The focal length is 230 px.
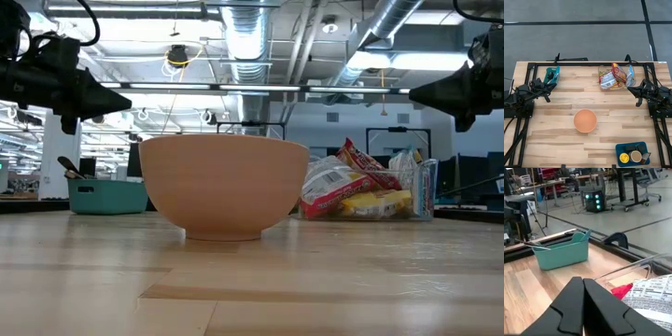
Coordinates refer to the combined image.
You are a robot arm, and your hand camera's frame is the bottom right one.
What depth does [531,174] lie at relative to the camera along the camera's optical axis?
501.9cm

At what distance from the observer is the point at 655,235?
3.388m

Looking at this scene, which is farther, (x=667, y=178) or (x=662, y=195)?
(x=667, y=178)

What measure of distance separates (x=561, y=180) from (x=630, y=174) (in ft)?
5.085

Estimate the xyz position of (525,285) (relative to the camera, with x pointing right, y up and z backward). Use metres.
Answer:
(-0.154, -0.082, -0.558)

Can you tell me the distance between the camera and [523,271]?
641 millimetres

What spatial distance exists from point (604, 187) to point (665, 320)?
5374mm

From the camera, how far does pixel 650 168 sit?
5368 millimetres

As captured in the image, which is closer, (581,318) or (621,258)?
(581,318)

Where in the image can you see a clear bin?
(647, 267)

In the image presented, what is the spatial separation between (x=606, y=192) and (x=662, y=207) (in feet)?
5.274

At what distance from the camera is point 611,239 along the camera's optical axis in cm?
71.0

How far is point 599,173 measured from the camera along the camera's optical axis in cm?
508.8

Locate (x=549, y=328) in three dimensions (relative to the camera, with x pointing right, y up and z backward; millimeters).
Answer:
(-10, -20, -60)

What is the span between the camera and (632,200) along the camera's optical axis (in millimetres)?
5379

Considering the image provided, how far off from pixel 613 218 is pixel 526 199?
11.546 feet

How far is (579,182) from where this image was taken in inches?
212.20

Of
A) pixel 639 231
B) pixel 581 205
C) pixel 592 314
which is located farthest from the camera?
pixel 581 205
